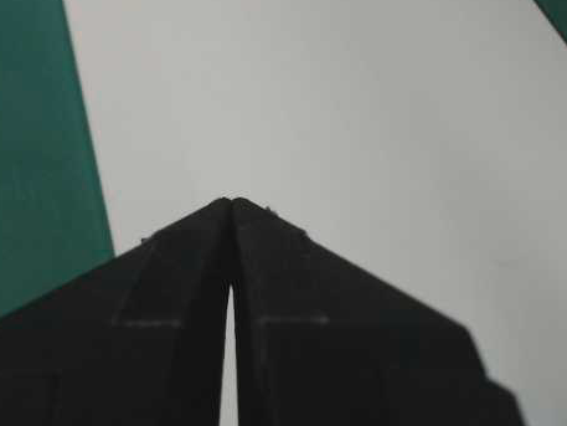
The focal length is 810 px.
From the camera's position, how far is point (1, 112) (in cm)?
39.0

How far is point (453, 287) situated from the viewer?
30.5 cm

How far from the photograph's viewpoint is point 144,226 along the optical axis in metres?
0.340

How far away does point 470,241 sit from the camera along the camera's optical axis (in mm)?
314

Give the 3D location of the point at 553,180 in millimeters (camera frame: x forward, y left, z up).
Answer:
(325, -107, 13)

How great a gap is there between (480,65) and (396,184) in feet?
0.243

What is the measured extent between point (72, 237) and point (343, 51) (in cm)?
15.0

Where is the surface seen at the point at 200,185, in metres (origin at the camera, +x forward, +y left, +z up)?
(0.347, 0.036, 0.012)

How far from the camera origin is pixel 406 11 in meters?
0.387

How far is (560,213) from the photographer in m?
0.317

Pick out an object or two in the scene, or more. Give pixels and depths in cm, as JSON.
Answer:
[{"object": "board", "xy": [340, 80], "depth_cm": 36.8}]

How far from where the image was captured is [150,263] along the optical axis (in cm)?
10.4

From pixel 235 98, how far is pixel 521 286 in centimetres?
15.2

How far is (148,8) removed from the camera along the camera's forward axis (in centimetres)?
41.5

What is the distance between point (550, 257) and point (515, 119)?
67 mm
